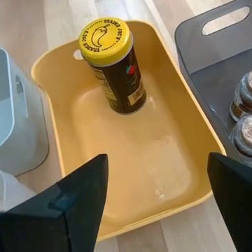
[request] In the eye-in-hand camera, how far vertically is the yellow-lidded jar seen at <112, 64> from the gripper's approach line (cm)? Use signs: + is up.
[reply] 3.6
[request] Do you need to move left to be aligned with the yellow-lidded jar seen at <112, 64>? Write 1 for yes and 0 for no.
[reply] 1
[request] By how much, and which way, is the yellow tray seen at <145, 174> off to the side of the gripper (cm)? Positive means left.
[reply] 0.2
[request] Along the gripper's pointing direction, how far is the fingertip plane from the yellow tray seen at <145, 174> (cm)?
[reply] 12.4
